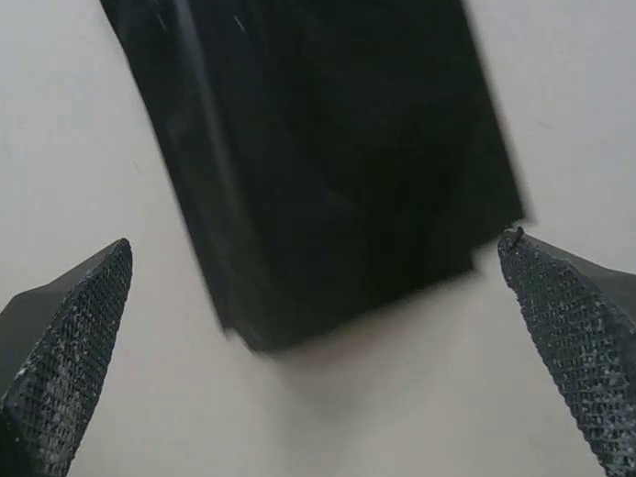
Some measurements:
Find the depth of point (132, 401). I need it in cm.
=> 56.5 centimetres
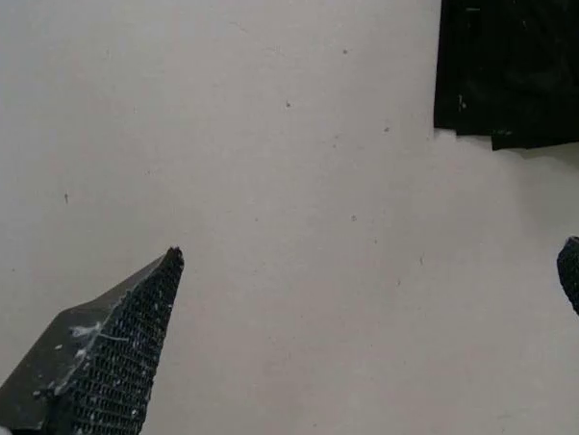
Find the depth of point (446, 247). I need it in cm.
=> 51.0 centimetres
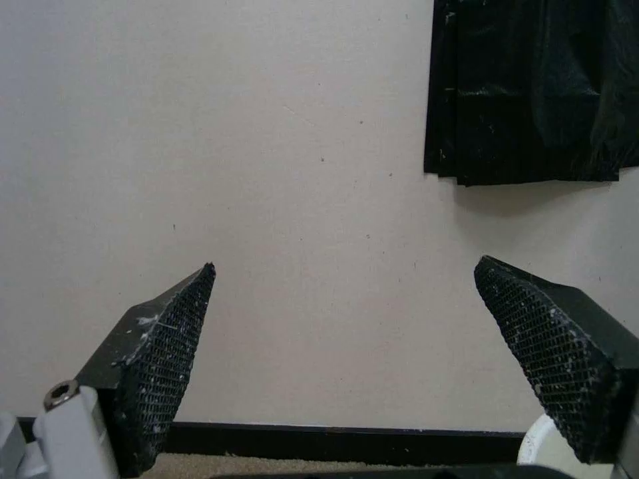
Find the depth of point (140, 38). I need it in cm.
=> 50.5 centimetres
